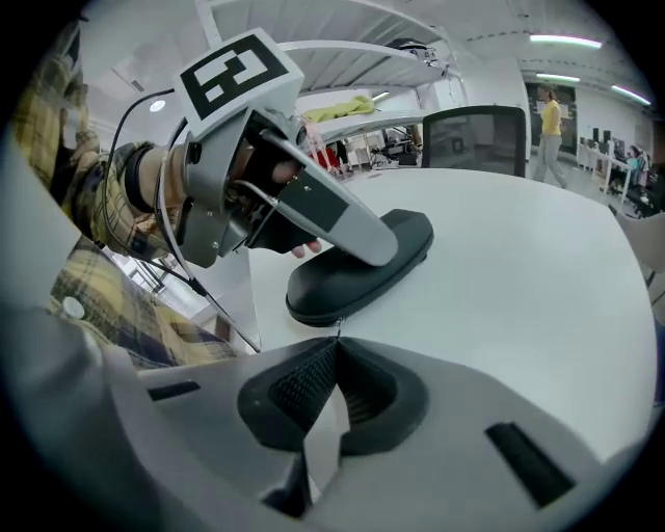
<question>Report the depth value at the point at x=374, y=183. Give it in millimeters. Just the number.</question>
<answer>492</answer>
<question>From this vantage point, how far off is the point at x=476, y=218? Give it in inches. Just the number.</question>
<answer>7.6</answer>
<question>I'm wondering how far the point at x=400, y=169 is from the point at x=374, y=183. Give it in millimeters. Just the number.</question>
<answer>149</answer>
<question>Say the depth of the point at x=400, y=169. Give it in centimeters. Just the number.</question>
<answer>52.7</answer>
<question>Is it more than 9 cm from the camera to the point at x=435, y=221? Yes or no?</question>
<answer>yes</answer>
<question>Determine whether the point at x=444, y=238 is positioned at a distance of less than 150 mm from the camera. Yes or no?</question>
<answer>no</answer>
